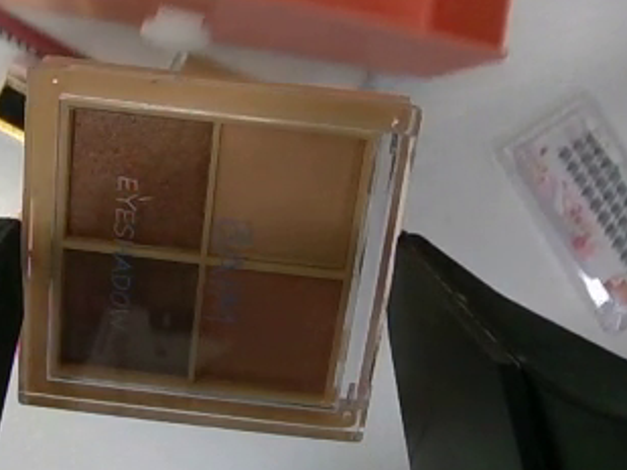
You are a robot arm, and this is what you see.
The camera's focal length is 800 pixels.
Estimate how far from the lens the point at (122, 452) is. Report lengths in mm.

394 mm

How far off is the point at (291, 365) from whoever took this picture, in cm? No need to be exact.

15 cm

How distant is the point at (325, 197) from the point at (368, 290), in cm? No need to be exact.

2 cm

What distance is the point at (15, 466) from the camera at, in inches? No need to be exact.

15 in

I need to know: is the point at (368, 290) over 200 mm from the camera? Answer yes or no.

no

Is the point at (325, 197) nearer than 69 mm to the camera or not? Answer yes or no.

no

